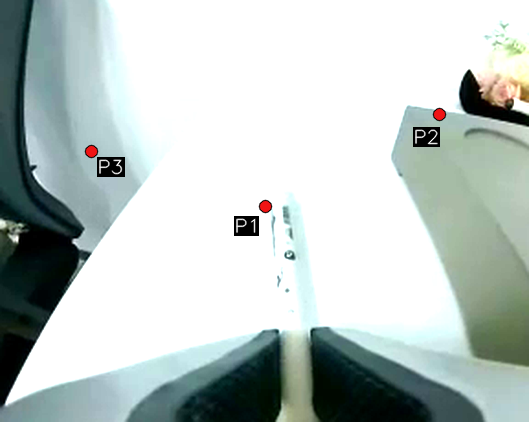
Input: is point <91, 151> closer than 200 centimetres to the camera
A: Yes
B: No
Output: A
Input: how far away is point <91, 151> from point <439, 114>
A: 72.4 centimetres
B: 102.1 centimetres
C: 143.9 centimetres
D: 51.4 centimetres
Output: A
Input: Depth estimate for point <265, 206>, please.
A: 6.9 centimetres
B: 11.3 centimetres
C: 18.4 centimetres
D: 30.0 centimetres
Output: C
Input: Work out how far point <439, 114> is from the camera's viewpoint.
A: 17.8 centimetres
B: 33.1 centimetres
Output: A
